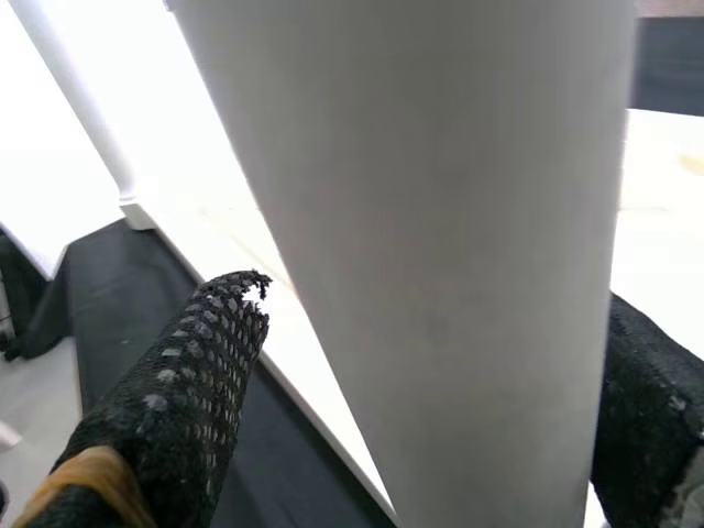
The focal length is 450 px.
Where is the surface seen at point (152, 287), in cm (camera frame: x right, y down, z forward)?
(-18.3, 2.6, 40.7)

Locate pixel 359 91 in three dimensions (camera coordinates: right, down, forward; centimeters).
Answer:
(0.1, -1.6, 4.3)

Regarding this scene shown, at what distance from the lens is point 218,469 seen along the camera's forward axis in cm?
6.6

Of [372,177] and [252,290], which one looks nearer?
[372,177]

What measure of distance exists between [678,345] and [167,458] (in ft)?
0.234

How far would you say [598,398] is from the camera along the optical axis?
2.47 inches

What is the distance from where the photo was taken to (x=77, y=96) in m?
0.427

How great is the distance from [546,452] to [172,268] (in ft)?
1.355

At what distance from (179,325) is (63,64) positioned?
0.460 metres

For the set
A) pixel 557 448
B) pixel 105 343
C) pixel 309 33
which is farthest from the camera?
pixel 105 343

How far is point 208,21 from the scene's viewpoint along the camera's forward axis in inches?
1.69

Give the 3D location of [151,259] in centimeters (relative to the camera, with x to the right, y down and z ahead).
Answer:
(-20.3, 0.0, 44.9)

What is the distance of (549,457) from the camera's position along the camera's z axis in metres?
0.061

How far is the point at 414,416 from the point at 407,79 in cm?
4.3

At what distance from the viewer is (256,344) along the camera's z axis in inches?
3.61

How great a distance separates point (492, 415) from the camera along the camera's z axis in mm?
56

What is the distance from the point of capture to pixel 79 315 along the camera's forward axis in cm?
40.6

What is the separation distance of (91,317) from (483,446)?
420 millimetres

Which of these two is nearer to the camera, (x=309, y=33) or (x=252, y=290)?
(x=309, y=33)

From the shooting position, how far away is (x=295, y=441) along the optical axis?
0.744 feet

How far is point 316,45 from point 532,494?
6.5 cm

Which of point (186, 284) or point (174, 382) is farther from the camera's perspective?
point (186, 284)

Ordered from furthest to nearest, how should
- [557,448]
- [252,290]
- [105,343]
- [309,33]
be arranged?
[105,343]
[252,290]
[557,448]
[309,33]
